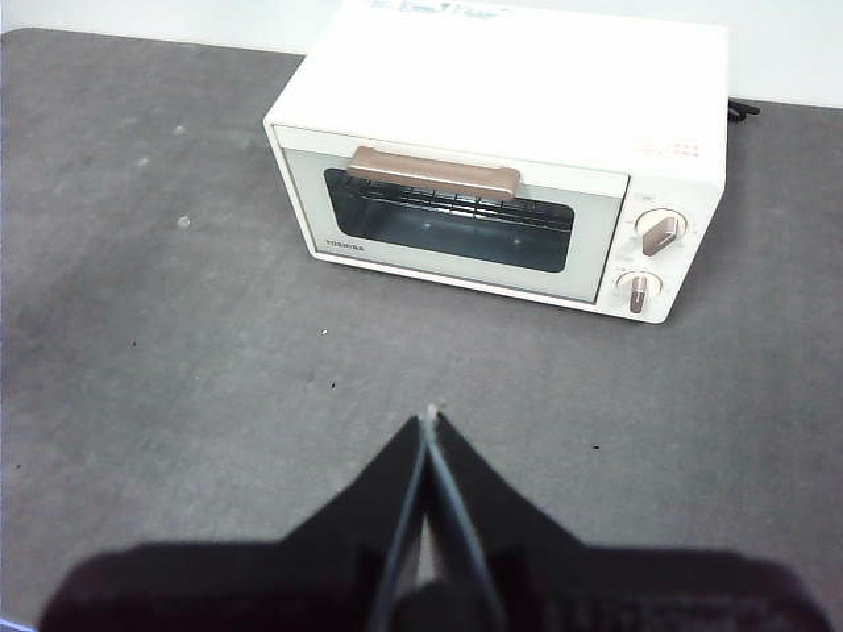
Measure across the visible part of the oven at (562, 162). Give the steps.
Physical size ~ 35.2 cm
Edge pixels: (268, 133), (724, 178)
Size in pixels = sqrt((724 - 268)**2 + (178 - 133)**2) = 458 px
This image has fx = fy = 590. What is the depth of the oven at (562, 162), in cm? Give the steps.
Distance = focal length * physical size / size in pixels = 590 * 35.2 / 458 = 45.3 cm
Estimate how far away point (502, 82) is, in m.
0.490
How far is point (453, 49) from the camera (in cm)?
51.9
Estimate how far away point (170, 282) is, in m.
0.645
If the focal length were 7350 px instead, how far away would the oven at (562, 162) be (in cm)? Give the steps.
Distance = focal length * physical size / size in pixels = 7350 * 35.2 / 458 = 564.9 cm
